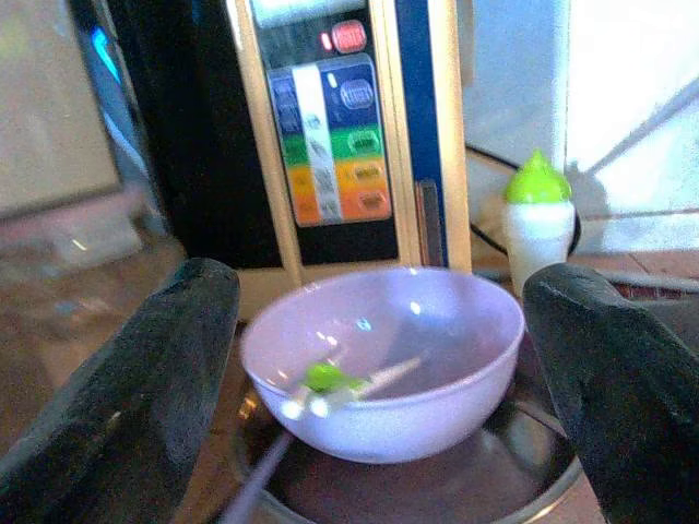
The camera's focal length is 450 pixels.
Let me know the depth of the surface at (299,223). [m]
Approximately 0.307 meters.
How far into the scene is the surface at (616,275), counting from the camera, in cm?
Close to 36.5 centimeters.
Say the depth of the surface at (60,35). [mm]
Its depth is about 232 millimeters.
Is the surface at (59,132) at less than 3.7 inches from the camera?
No.
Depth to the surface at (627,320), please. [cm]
It's 7.1 centimeters away.
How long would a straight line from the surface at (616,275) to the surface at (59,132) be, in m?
0.404 meters
